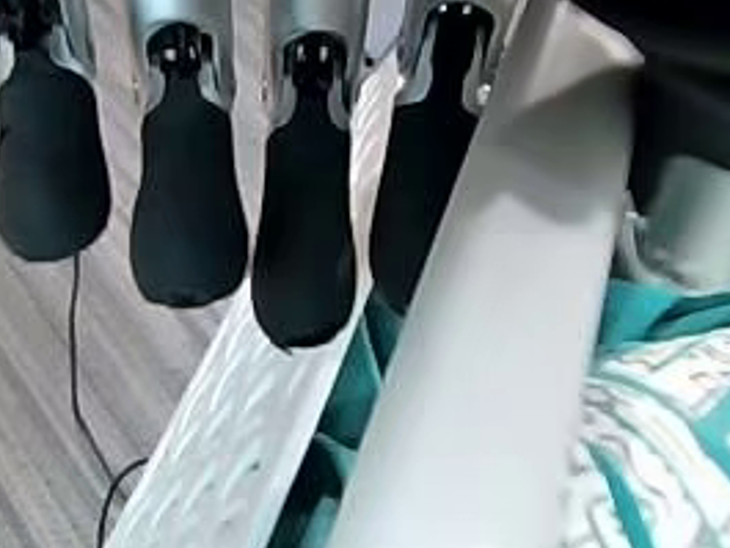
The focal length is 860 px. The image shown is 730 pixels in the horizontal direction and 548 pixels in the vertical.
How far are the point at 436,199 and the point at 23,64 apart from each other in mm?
59

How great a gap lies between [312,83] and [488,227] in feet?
0.150

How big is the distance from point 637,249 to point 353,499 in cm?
5.0

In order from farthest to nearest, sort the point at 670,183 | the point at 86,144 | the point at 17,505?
the point at 17,505
the point at 86,144
the point at 670,183

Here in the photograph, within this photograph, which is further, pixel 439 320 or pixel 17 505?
pixel 17 505

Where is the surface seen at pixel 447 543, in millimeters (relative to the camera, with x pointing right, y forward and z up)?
(6, 65, -19)

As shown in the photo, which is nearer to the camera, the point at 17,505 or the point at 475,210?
the point at 475,210

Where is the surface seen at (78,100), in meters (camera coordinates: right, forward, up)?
(-0.041, 0.116, 0.025)

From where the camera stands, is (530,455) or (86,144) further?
(86,144)

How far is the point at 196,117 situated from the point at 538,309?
0.213 feet

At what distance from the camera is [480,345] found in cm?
7.5

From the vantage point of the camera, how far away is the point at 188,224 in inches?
4.65

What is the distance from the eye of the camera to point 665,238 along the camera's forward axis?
0.321 ft

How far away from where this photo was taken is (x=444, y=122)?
0.110m

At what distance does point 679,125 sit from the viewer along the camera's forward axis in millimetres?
85

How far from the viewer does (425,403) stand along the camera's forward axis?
0.235 ft

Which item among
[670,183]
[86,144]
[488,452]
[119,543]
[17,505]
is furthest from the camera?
[17,505]

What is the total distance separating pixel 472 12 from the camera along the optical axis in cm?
10.8

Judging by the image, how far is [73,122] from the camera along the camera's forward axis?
4.48 inches

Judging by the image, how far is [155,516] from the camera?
16.3 cm

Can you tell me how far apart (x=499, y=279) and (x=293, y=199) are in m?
0.043

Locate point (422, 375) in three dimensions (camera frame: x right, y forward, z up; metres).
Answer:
(0.005, 0.073, -0.008)

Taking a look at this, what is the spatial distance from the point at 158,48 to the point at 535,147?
61 millimetres
